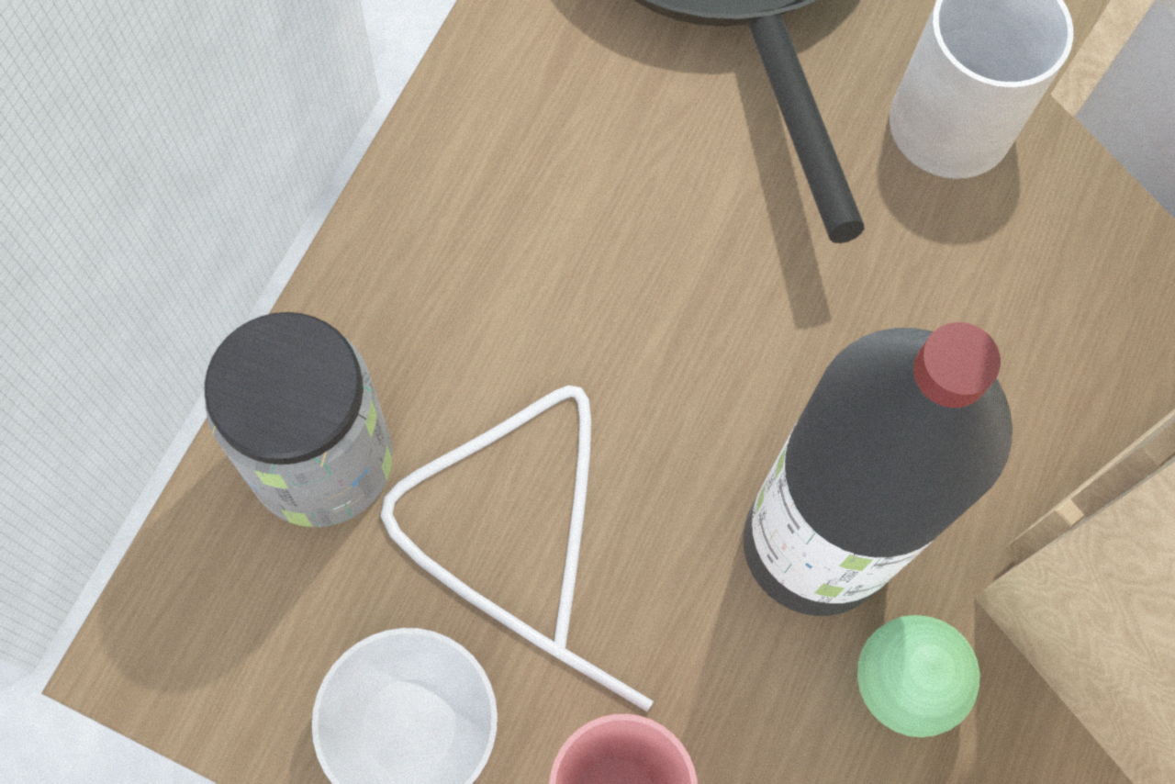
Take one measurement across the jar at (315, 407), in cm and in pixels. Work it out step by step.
Physical size: about 8.3 cm
Endpoints: (233, 463), (368, 373)
Size in the image = sqrt((368 - 233)^2 + (463 - 373)^2) = 162 px
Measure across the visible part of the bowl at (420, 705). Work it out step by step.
Physical size: about 9.8 cm
Endpoints: (314, 705), (495, 705)
Size in the image = 495 - 314 = 181 px
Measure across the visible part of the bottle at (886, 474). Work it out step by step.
Physical size: about 8.7 cm
Endpoints: (813, 393), (940, 533)
Size in the image = sqrt((940 - 813)^2 + (533 - 393)^2) = 189 px
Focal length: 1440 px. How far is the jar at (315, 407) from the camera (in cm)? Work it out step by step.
Distance = focal length * physical size / size in the image = 1440 * 8.3 / 162 = 73.8 cm
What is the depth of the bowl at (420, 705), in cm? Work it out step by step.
Distance = focal length * physical size / size in the image = 1440 * 9.8 / 181 = 78.0 cm
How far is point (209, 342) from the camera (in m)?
1.627
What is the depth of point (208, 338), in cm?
161.8
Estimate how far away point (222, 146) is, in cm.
143.6
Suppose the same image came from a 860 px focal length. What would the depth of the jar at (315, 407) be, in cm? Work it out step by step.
Distance = focal length * physical size / size in the image = 860 * 8.3 / 162 = 44.1 cm
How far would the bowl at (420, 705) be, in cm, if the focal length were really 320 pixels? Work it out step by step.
Distance = focal length * physical size / size in the image = 320 * 9.8 / 181 = 17.3 cm
